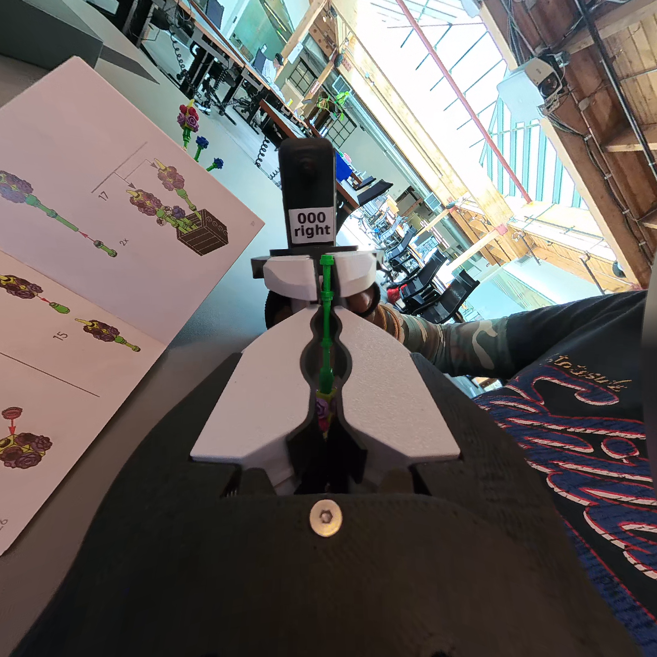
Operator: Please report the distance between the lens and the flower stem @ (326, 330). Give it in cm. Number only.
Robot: 12.4
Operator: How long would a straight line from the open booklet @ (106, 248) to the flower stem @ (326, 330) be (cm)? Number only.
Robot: 12.9
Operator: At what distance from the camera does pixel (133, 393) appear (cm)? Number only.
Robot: 13.7
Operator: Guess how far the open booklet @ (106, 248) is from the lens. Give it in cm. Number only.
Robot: 14.9
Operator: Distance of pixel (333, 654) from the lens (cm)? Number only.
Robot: 3.6
